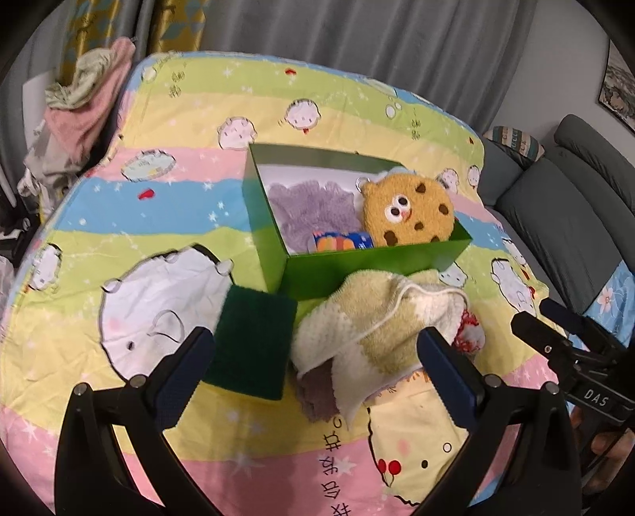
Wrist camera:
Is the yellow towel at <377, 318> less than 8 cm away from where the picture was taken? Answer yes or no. no
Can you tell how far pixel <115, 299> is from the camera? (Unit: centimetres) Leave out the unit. 16.9
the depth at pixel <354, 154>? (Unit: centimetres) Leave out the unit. 35.1
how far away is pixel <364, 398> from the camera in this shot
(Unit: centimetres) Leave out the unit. 14.1
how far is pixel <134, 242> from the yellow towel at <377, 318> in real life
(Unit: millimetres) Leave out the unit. 269
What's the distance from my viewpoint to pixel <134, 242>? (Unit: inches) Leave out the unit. 8.7
